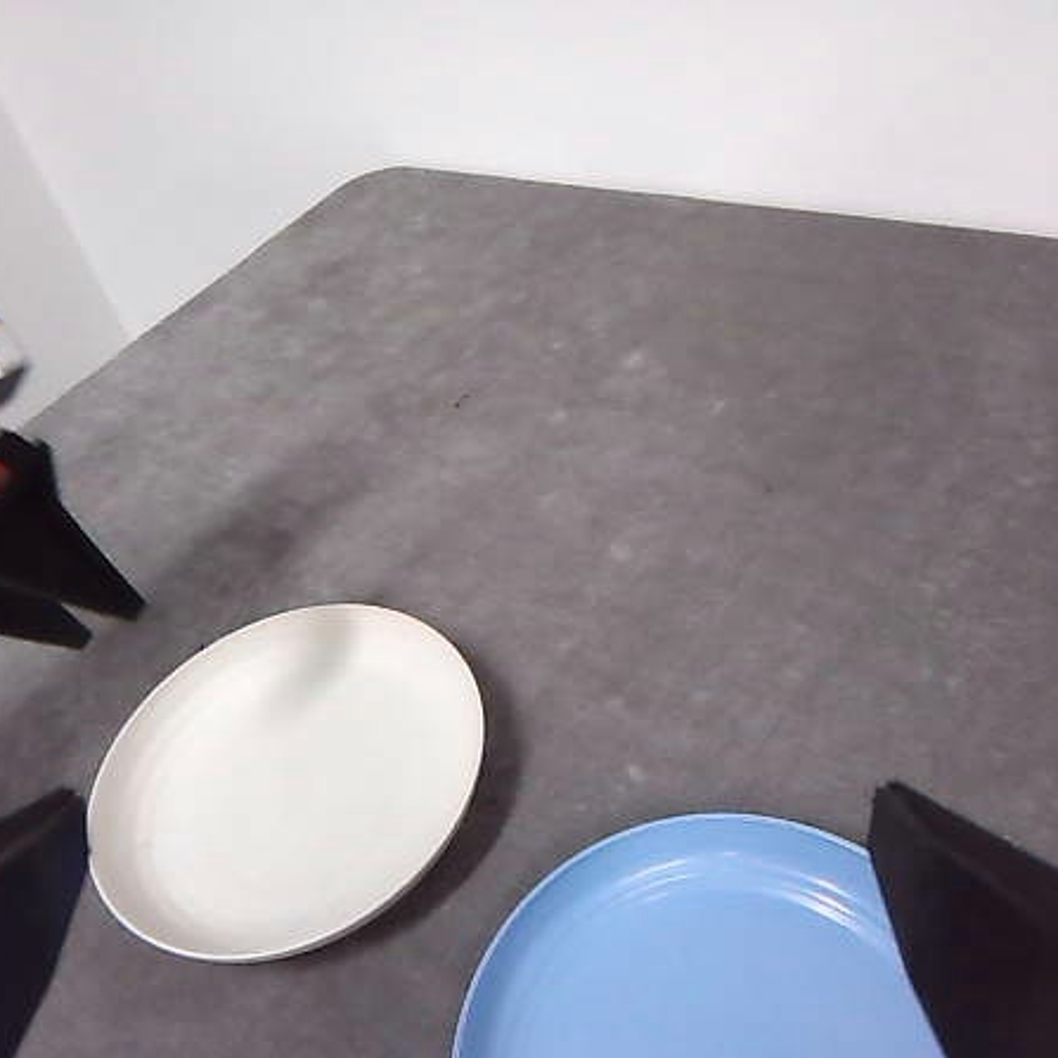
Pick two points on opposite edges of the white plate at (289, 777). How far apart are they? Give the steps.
Real size ≈ 19.8 cm
Edge pixels: (136, 935), (439, 632)
Size in the image = √((439 - 136)² + (935 - 632)²) = 429 px
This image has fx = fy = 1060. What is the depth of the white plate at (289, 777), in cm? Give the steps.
Depth = focal length × real size / size in the image = 1060 × 19.8 / 429 = 48.9 cm
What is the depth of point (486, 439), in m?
0.694
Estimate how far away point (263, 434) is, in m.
0.758
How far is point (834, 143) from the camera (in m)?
0.754
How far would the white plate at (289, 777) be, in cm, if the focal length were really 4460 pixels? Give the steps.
Depth = focal length × real size / size in the image = 4460 × 19.8 / 429 = 205.8 cm
